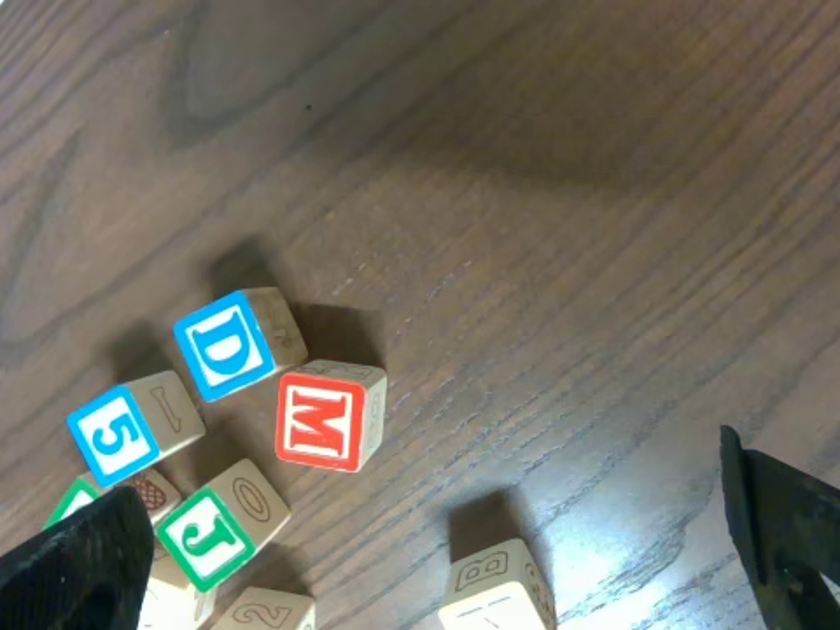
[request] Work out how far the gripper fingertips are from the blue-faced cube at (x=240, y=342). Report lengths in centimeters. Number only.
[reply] 11.7
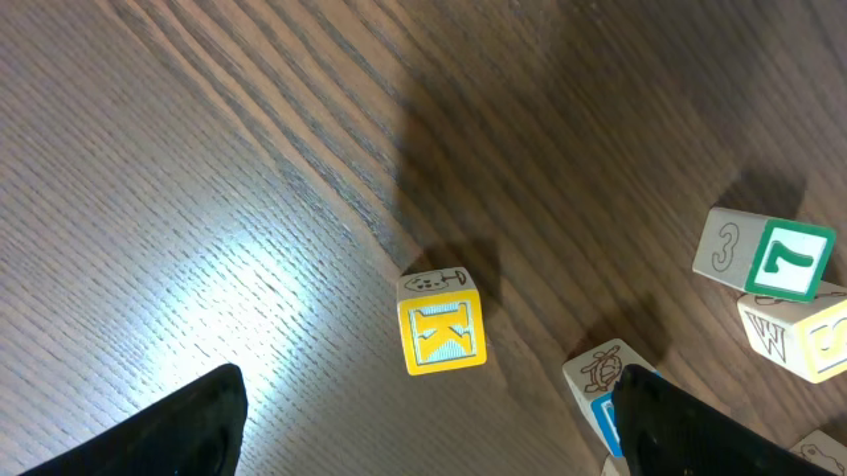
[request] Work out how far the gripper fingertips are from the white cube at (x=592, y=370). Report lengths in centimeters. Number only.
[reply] 11.6
